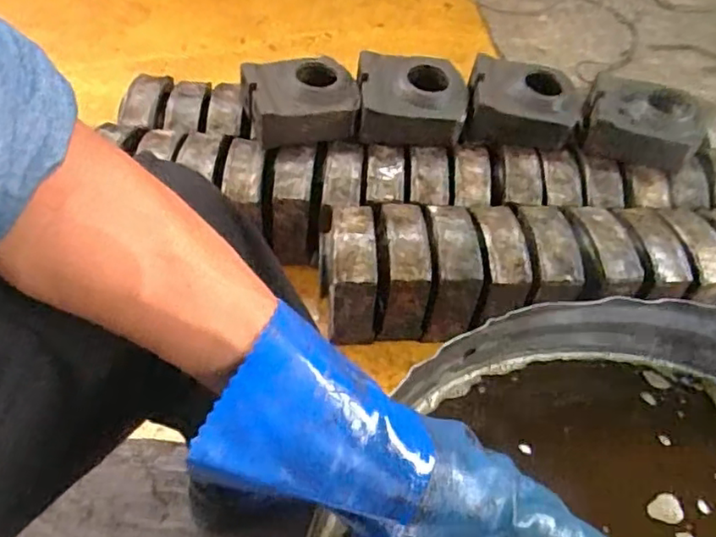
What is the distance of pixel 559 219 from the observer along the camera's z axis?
968 mm

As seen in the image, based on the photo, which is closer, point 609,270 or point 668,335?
point 668,335

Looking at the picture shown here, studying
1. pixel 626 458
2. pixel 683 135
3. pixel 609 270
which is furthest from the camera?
pixel 683 135

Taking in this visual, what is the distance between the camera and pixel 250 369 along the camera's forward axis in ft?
1.03

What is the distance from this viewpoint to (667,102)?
3.458 ft

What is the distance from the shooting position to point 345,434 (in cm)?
31.5

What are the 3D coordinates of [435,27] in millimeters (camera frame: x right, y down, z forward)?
(231, -717, 1805)

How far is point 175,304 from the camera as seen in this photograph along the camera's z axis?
12.54 inches

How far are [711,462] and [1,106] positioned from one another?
61.0cm

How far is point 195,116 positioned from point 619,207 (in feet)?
2.63

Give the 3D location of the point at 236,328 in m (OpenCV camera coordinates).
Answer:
(-0.064, 0.032, 0.321)

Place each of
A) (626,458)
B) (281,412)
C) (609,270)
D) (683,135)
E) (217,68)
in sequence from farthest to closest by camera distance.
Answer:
(217,68)
(683,135)
(609,270)
(626,458)
(281,412)

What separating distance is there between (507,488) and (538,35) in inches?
70.43

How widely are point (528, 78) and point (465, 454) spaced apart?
0.91 metres

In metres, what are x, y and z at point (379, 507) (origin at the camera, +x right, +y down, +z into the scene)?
(0.011, 0.124, 0.315)

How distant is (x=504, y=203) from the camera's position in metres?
1.04

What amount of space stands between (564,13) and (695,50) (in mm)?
474

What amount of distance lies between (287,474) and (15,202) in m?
0.19

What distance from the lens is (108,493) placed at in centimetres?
81.0

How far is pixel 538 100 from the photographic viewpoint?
107.7 centimetres

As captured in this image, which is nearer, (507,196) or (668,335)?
(668,335)

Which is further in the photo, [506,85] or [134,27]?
[134,27]

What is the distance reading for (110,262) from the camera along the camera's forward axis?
31.4 cm
